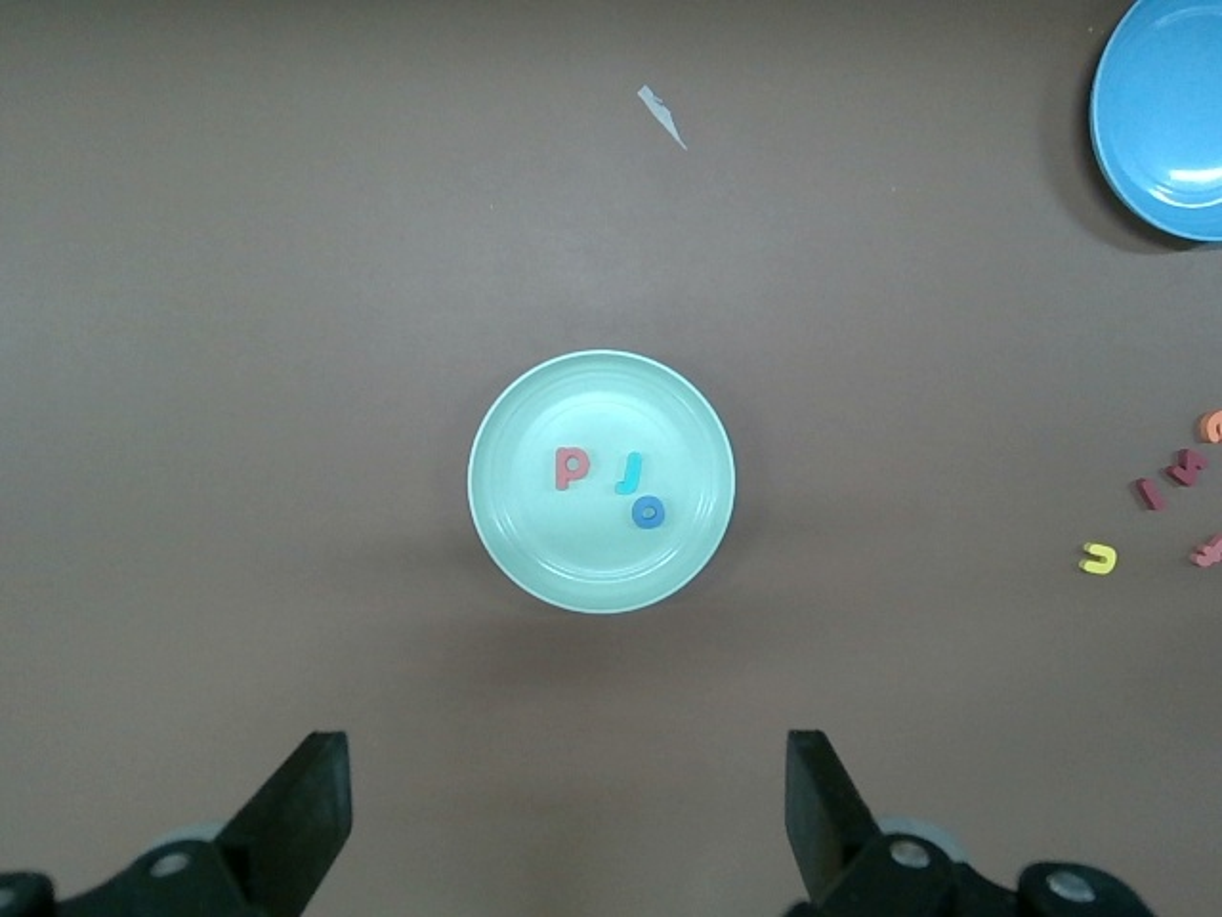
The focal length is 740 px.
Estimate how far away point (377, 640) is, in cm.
58.1
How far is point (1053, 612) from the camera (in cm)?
59.9
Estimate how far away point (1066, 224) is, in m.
0.56
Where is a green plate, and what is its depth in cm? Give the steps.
Position in the image: (600, 472)
Endpoints: (468, 482), (734, 482)
Size in pixels = 734 - 468 = 266 px
Real size ≈ 19.7 cm
Distance = focal length × real size / size in pixels = 740 × 19.7 / 266 = 54.8 cm
